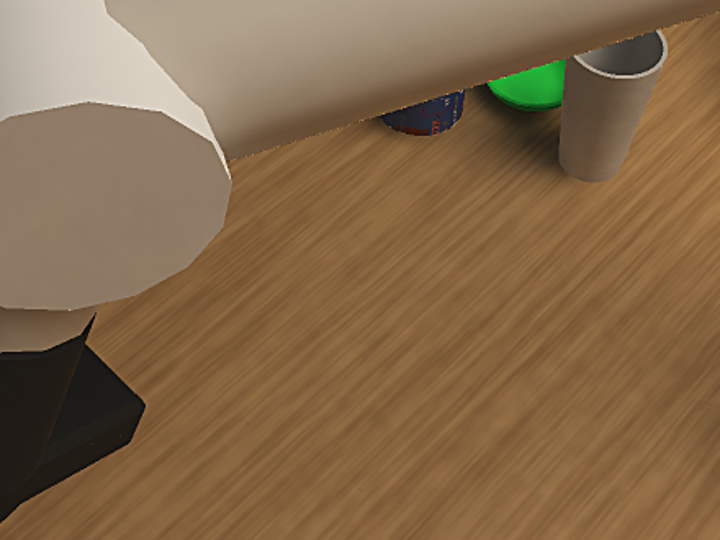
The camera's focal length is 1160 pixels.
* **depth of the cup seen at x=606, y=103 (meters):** 0.754
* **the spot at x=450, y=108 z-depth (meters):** 0.836
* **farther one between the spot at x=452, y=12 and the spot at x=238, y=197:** spot at x=238, y=197
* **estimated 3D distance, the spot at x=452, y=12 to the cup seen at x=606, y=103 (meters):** 0.480
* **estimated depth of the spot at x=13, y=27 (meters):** 0.287
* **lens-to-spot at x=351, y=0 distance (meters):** 0.294
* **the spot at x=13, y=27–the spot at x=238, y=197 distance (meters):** 0.532
